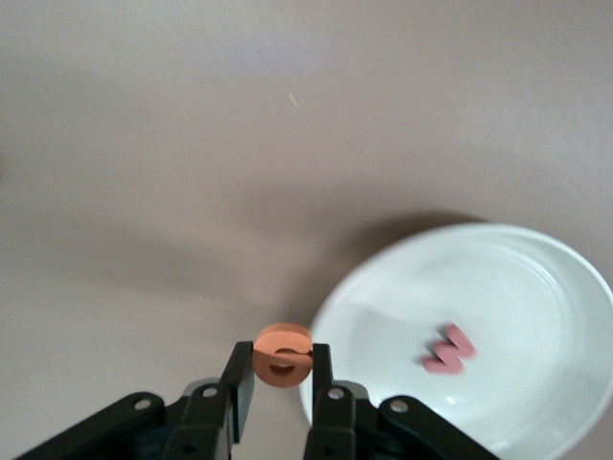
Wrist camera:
Can you see the beige plate? Answer yes or no.
=> Yes.
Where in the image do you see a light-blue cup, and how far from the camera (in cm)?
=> Not in frame.
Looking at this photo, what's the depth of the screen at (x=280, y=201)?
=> Not found.
